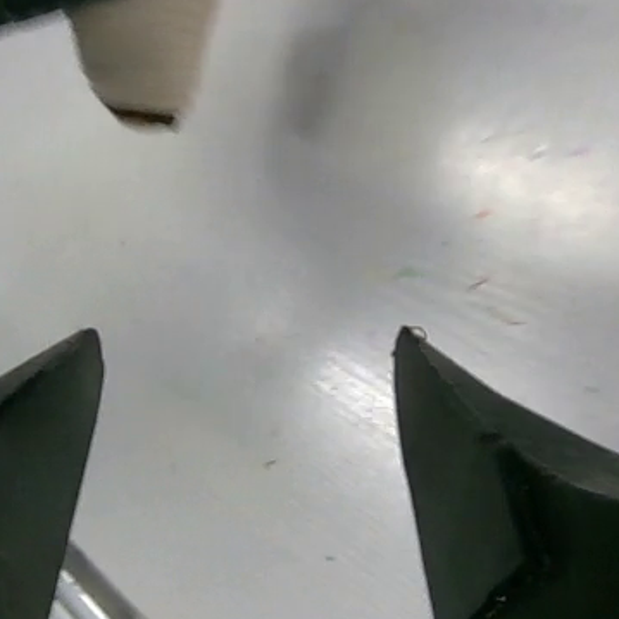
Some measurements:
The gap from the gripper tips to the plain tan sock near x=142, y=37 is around 150mm.
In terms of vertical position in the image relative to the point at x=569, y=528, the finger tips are further up.
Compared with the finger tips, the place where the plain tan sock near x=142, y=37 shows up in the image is higher.
